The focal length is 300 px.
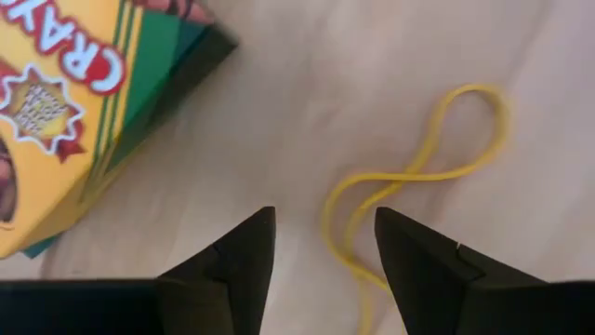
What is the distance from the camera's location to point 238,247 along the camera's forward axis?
0.244 feet

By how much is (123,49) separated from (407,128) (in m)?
0.092

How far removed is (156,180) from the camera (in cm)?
11.3

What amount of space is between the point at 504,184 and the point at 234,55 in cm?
11.1

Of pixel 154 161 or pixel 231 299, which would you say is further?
pixel 154 161

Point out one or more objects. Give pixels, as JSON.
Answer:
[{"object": "yellow rubber band", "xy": [406, 177]}]

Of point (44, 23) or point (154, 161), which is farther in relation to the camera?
point (154, 161)

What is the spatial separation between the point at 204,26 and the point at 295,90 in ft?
0.123

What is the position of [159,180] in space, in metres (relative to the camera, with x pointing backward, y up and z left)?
(-0.113, -0.004, 0.053)

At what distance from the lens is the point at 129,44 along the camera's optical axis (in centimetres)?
7.7

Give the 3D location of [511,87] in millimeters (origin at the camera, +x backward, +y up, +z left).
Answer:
(-107, 30, -76)

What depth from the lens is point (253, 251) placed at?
7.6 centimetres

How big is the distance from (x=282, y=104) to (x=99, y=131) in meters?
0.057

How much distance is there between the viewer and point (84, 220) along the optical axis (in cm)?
11.6

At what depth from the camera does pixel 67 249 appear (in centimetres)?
11.8

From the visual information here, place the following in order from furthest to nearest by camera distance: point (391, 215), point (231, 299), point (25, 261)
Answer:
point (25, 261)
point (391, 215)
point (231, 299)

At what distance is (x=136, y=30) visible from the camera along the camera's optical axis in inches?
3.00

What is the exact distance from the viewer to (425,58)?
10.5cm
